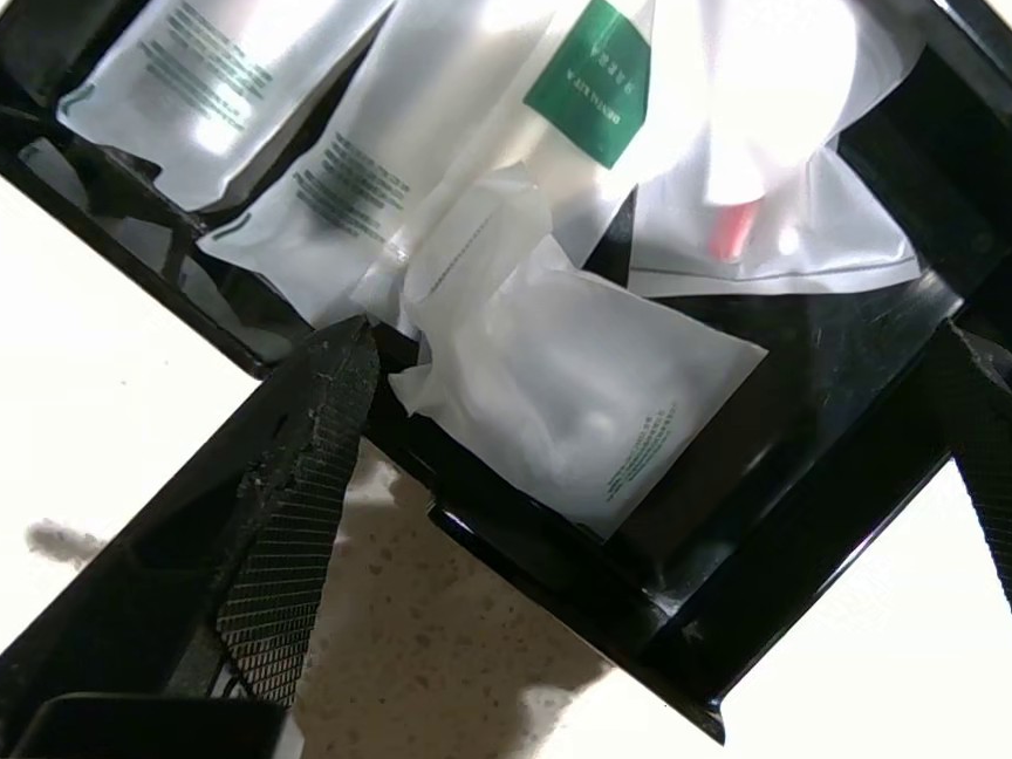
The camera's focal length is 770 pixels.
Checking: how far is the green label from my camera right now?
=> 17.3 cm
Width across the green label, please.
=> 2.5 cm
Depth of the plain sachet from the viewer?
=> 17.7 cm
